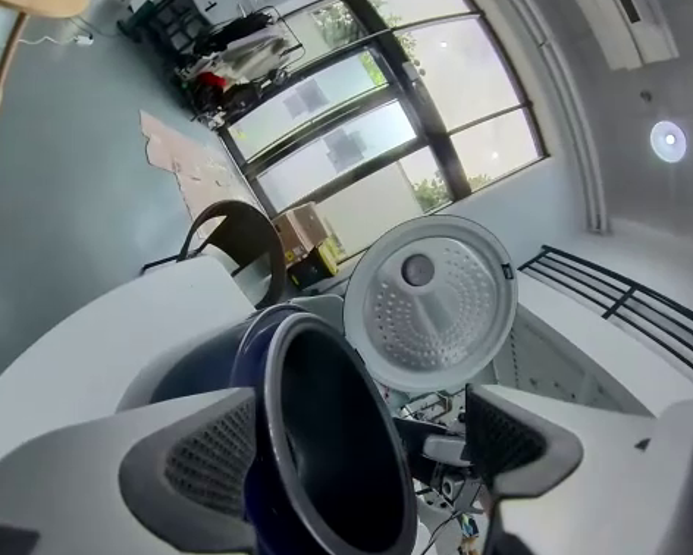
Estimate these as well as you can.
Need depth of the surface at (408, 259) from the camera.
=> 26 centimeters.
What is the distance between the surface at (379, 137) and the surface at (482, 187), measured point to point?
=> roughly 179 centimeters
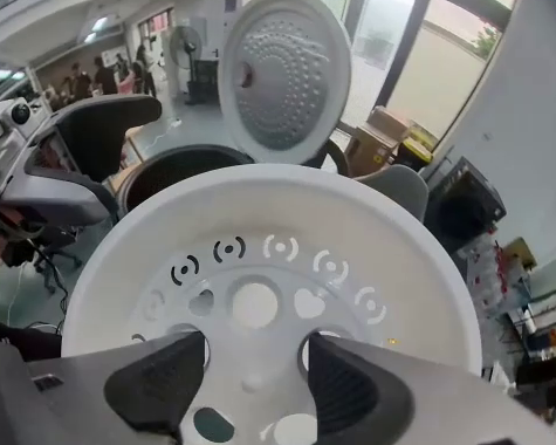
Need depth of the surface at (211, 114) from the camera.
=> 299 centimeters.
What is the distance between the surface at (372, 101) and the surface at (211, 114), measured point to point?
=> roughly 275 centimeters
